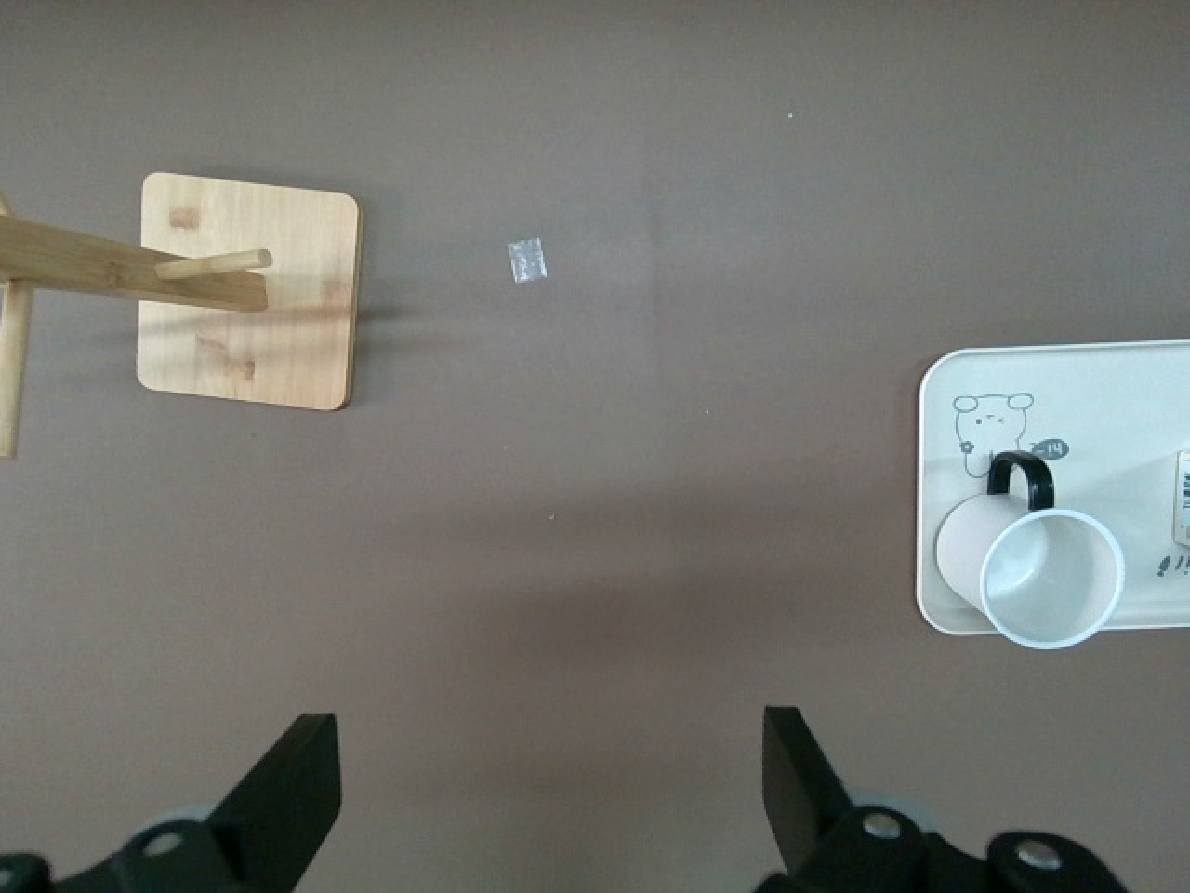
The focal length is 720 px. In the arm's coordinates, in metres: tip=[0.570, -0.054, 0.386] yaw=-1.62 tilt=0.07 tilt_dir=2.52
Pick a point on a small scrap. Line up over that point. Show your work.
Small scrap: pixel (528, 261)
Where the gripper would land: (607, 460)
Error right in the picture ≈ -0.055 m
Error up in the picture ≈ 0.149 m
Picture right, in the arm's axes = (cos(yaw), sin(yaw)) = (cos(-1.62), sin(-1.62)) = (-0.049, -0.999)
Picture up, in the arm's axes = (-sin(yaw), cos(yaw)) = (0.999, -0.049)
Move = error right · picture right + error up · picture up = -0.055 · (-0.049, -0.999) + 0.149 · (0.999, -0.049) = (0.152, 0.048) m
Goal = tip + move = (0.570, -0.054) + (0.152, 0.048) = (0.722, -0.006) m
Length of the move = √(0.152² + 0.048²) = 0.159 m
Already lined up (within 0.02 m)? 0.159 ≥ 0.02, so no
